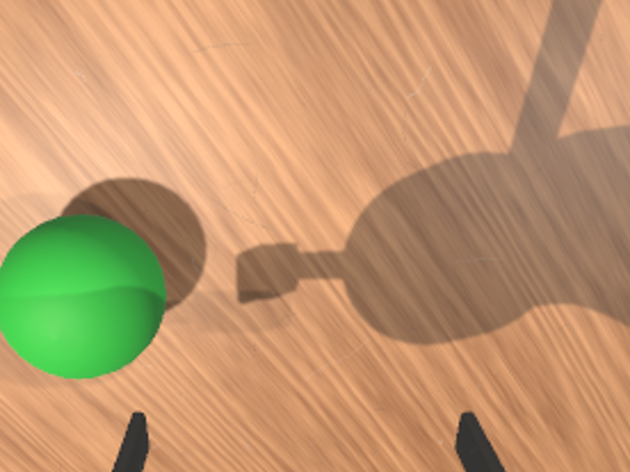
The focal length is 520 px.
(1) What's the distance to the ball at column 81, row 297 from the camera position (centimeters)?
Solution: 17.2
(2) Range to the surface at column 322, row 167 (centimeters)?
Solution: 22.9
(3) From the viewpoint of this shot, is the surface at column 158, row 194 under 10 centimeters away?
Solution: No.
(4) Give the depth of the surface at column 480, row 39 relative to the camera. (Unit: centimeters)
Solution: 22.0
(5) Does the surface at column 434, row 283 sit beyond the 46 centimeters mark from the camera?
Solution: No.
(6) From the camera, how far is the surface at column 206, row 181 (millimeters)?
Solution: 226
